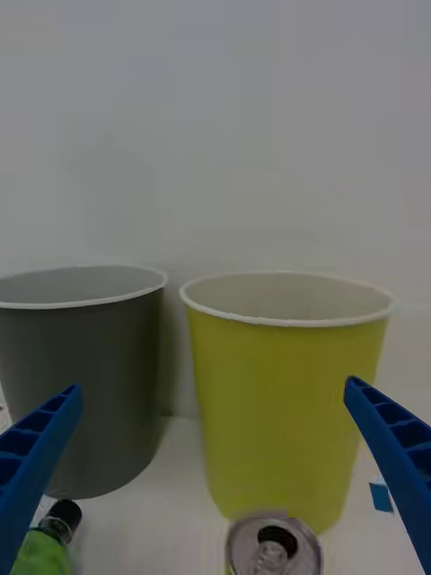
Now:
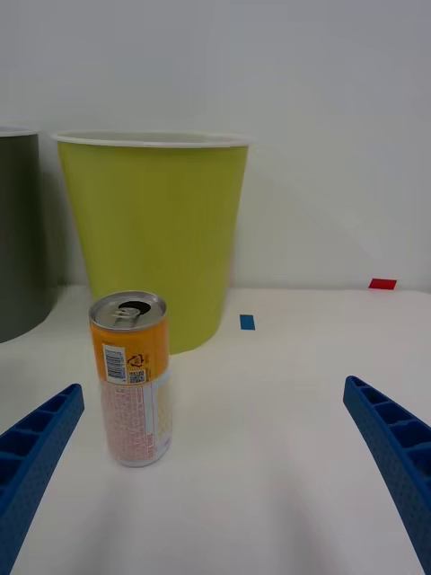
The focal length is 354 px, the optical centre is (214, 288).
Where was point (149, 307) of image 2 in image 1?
[297, 544]
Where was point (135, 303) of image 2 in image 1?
[278, 532]
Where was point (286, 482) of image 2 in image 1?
out of view
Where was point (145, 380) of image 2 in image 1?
out of view
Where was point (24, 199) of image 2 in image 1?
[148, 349]
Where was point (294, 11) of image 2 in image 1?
out of view
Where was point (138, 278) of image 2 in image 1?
[262, 453]
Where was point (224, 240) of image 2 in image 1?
hidden
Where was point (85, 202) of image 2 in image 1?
[212, 368]
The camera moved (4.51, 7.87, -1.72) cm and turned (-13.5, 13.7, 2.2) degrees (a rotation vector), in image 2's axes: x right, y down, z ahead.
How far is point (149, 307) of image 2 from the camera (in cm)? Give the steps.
In image 1: (297, 544)
Lens distortion: small
With the camera's turn undone = (297, 544) rotated by (13.5, -13.7, -2.2) degrees = (213, 428)
Disparity in y = 428 - 307 = 121 px
Pixels from centre = 428 - 288 = 140 px
Depth = (focal length * move down - pixels from centre * move ahead) / disparity = (354 * 7.87 - 140 * (-1.72)) / 121 = (2785.98 - (-240.8)) / 121 = 3026.78 / 121 = 25.0 cm
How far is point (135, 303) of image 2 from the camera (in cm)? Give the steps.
In image 1: (278, 532)
Lens distortion: small
With the camera's turn undone = (278, 532) rotated by (13.5, -13.7, -2.2) degrees = (196, 421)
Disparity in y = 421 - 303 = 118 px
Pixels from centre = 421 - 288 = 133 px
Depth = (focal length * move down - pixels from centre * move ahead) / disparity = (354 * 7.87 - 133 * (-1.72)) / 118 = (2785.98 - (-228.76)) / 118 = 3014.74 / 118 = 25.5 cm
